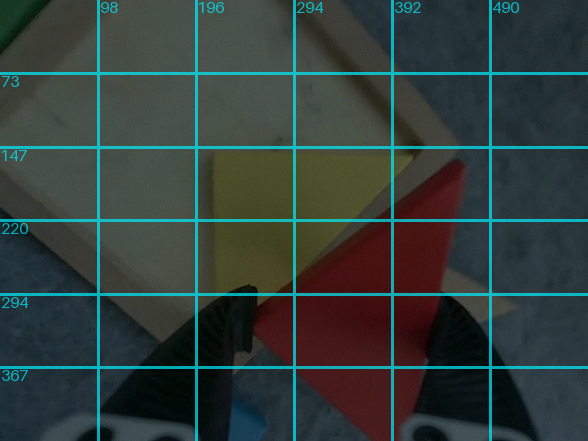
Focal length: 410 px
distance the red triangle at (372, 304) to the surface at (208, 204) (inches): 2.6
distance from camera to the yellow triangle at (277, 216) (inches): 5.4
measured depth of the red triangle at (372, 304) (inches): 4.2
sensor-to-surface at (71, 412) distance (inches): 5.7
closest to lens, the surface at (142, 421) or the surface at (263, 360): surface at (142, 421)
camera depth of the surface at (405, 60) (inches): 5.7
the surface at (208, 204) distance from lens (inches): 5.5
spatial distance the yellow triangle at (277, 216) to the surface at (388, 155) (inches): 1.7
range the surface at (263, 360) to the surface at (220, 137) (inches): 3.2
